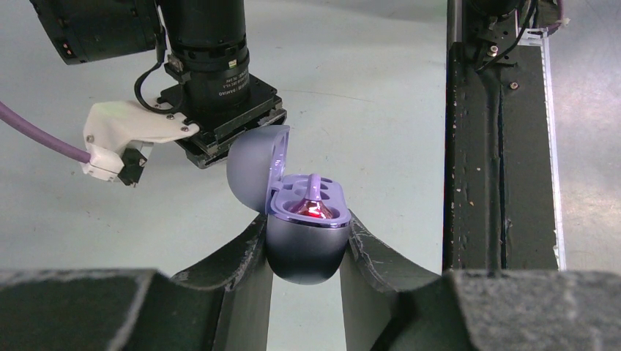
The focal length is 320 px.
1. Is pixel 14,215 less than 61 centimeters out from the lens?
Yes.
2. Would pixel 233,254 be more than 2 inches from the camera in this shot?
Yes.
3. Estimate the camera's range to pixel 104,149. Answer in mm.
It's 212 millimeters away.
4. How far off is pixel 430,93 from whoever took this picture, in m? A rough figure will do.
0.42 meters or so.
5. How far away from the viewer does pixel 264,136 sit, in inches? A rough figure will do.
Estimated at 5 inches.
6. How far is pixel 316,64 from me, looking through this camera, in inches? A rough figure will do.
Roughly 17 inches from the viewpoint.
